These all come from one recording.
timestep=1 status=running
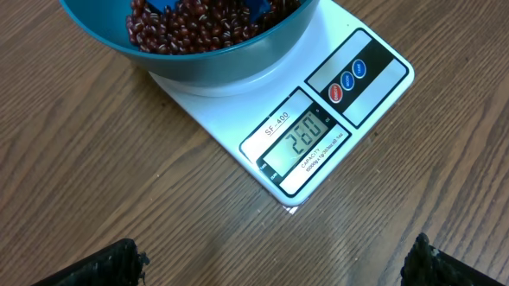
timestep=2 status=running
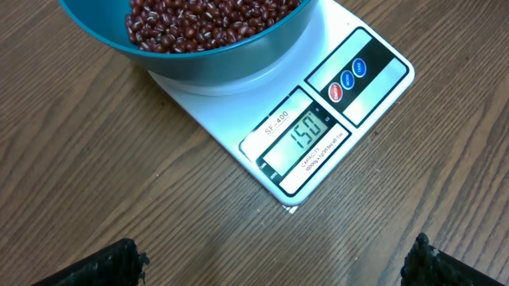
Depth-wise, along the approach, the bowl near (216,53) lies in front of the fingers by 74 mm.
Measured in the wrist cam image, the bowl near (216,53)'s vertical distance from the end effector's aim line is 57 mm up.
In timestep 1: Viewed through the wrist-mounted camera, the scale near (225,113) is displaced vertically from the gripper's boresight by 7 mm up.
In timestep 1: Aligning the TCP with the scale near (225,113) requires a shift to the left.
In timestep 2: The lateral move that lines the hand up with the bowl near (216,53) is 29 mm left.
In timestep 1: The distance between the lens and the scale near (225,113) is 216 mm.
